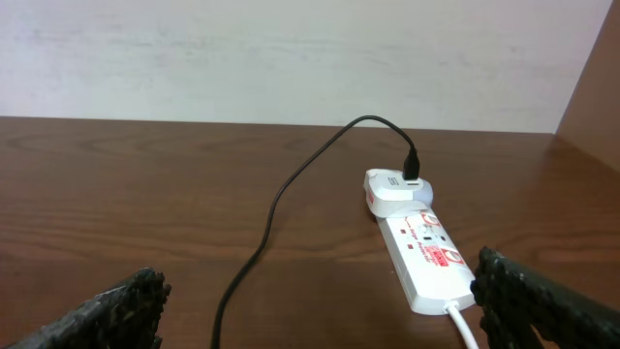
What depth does the camera see point [170, 85] at? [cm]
57.2 cm
Can you tell how far point [257, 198] is from the camera? [cm]
40.7 cm
Which one is more distant from the lens: point [518, 182] or point [389, 266]?
point [518, 182]
Which is farther out, point [155, 130] or point [47, 228]?
point [155, 130]
